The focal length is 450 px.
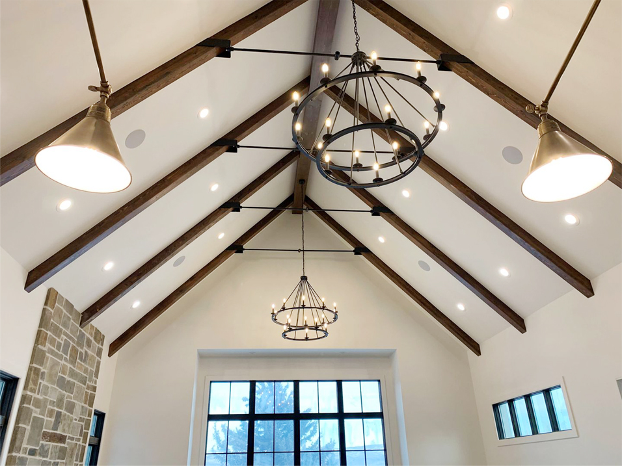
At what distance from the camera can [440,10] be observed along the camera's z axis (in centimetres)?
407

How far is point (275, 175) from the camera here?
6.98 m

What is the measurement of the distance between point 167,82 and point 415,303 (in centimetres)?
630

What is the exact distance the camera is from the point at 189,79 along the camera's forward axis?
434 cm

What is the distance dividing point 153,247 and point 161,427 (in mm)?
3151

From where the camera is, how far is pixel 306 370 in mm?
8211

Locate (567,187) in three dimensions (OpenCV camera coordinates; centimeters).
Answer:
(124, -22, 215)

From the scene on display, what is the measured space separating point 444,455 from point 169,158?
6470mm

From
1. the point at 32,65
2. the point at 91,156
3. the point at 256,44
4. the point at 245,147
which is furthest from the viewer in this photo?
the point at 245,147

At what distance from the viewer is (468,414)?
7.82 metres

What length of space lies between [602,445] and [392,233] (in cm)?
386

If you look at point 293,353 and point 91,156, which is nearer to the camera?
point 91,156

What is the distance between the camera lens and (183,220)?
6.11 metres

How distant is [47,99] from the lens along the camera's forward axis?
333cm

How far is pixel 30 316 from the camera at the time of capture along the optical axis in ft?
15.7

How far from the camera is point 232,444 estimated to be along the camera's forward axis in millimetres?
7699

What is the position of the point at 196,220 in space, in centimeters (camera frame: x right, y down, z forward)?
(-165, -19, 639)

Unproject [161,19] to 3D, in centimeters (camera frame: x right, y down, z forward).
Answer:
(-121, -172, 359)

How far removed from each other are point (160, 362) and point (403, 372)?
4254mm

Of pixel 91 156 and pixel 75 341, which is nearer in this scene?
pixel 91 156

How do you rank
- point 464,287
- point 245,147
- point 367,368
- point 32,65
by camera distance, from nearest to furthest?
point 32,65
point 245,147
point 464,287
point 367,368

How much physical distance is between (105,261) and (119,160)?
13.3ft
